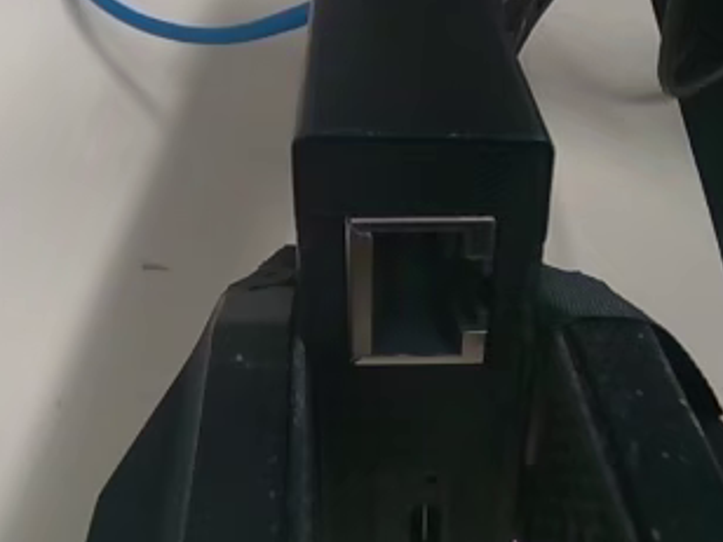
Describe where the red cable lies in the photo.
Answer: The cable is blue rather than red, and it curves across the top left of the photo.
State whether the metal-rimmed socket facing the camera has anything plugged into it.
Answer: The socket is empty, with nothing plugged into it.
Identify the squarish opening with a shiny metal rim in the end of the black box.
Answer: It looks like a network cable socket, such as an Ethernet port.
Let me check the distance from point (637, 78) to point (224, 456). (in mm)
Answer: 342 millimetres.
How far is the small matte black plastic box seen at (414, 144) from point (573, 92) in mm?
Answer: 297 millimetres.
